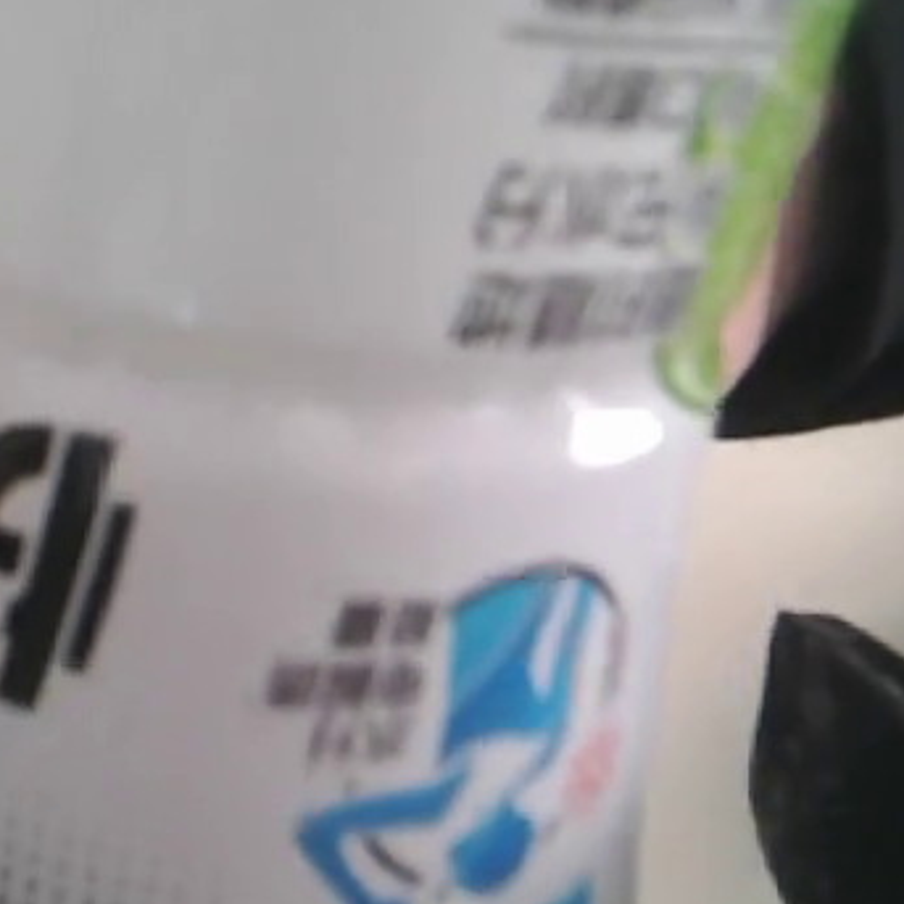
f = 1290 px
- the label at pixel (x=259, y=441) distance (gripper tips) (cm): 5.6
